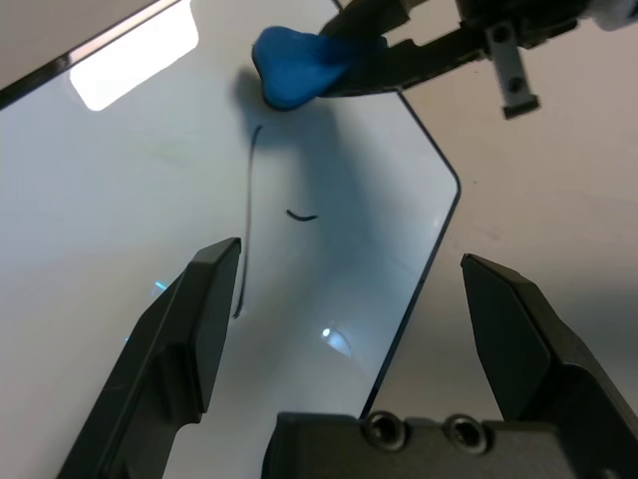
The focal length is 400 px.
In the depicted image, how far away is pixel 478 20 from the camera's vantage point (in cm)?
16.5

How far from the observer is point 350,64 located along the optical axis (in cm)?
20.7

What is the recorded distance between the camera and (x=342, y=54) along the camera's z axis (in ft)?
0.671

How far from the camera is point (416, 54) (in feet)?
0.600

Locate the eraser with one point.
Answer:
[294,66]

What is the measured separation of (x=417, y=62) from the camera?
18.4 centimetres
